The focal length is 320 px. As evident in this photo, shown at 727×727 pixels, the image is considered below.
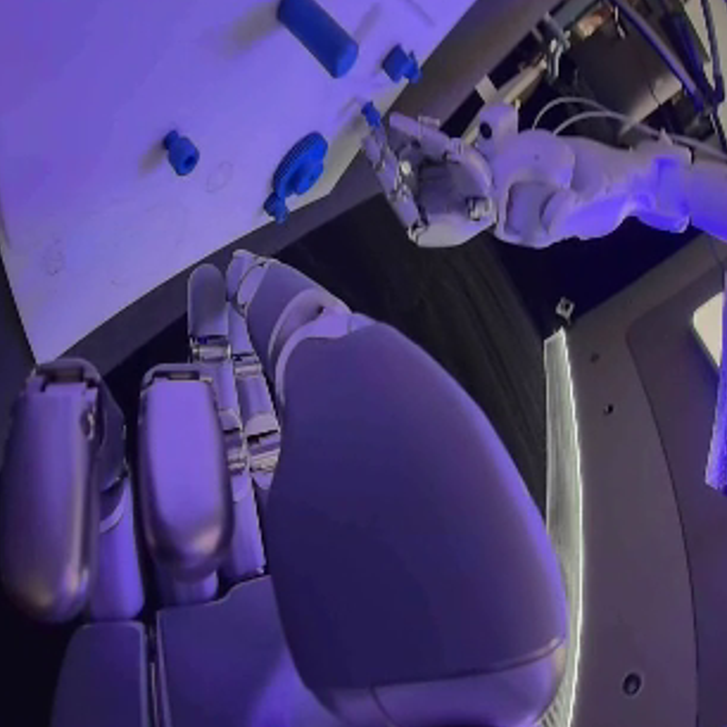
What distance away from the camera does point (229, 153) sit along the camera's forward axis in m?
0.18

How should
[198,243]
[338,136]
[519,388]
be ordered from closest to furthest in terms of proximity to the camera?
[198,243] → [338,136] → [519,388]

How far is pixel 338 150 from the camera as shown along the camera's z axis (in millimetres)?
335

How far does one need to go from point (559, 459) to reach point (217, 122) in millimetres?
2559

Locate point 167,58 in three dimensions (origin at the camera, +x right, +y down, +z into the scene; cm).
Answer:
(-7.6, -10.3, 9.2)

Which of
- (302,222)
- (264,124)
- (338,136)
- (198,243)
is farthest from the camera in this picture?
(302,222)

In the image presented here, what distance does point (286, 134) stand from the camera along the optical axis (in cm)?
22.2

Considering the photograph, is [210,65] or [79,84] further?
[210,65]

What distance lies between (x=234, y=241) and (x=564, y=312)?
125.96 inches

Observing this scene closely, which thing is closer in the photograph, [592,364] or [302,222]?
[302,222]

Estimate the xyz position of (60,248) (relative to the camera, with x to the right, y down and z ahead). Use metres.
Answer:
(-0.145, -0.048, 0.107)

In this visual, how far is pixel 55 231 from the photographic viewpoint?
98 mm

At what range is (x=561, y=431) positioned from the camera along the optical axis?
2.23 metres

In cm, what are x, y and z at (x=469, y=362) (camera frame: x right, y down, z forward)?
(50.8, -0.7, 149.8)

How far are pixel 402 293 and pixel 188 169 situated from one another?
3.625 ft

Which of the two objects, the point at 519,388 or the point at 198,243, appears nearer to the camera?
the point at 198,243

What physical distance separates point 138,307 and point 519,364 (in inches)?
91.15

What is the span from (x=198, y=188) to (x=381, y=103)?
0.779 ft

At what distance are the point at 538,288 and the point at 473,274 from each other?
118.9 centimetres

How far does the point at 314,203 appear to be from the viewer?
447 millimetres

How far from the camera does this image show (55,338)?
14.2 centimetres

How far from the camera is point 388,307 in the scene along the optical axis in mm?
1093

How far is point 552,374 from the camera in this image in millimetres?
2656
